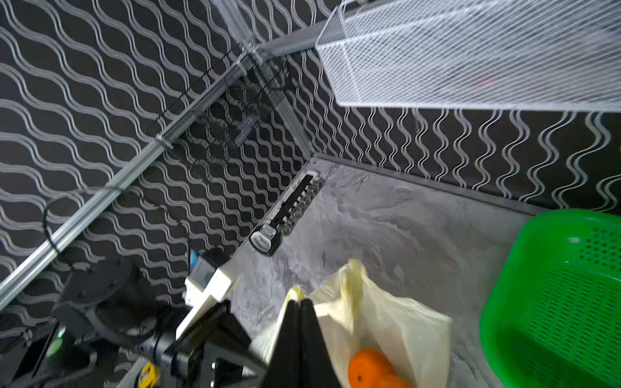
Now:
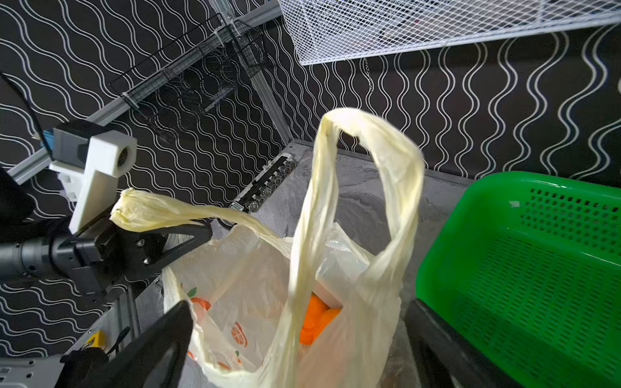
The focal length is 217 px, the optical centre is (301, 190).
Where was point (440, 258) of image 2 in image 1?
[502, 304]
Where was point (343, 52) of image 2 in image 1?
[389, 98]
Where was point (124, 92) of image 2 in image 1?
[159, 135]
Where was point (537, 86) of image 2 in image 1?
[599, 122]
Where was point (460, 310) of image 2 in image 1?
[522, 351]
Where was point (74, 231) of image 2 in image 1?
[178, 335]
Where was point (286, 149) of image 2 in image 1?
[310, 165]
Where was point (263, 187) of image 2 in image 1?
[293, 209]
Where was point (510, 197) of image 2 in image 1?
[570, 234]
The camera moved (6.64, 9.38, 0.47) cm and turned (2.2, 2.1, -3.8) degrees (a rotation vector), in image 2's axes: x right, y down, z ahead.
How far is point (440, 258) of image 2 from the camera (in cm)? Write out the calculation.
Match in image 1: (502, 304)
Lens distortion: small, but non-square pixels can throw off triangulation
Depth by eye ~ 31.0 cm
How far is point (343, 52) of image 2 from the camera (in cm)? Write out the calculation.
Match in image 1: (389, 98)
Lens distortion: small, but non-square pixels can throw off triangulation
Depth by eye ~ 33.3 cm
